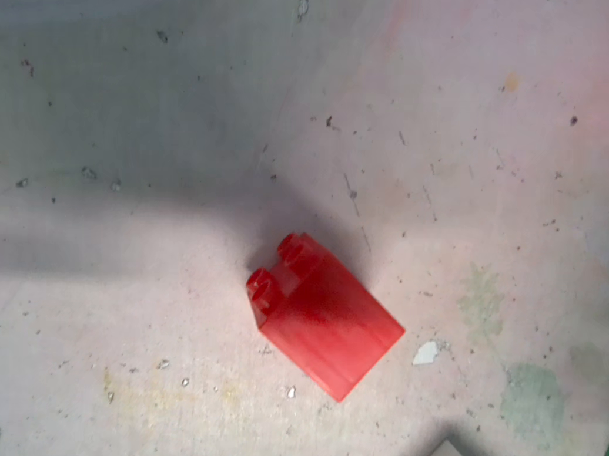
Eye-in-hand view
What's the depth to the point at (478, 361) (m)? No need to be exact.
0.18 m

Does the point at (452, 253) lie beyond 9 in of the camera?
no

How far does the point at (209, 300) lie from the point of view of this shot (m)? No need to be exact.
0.14 m

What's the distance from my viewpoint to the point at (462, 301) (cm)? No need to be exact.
17 cm

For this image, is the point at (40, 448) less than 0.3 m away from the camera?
yes

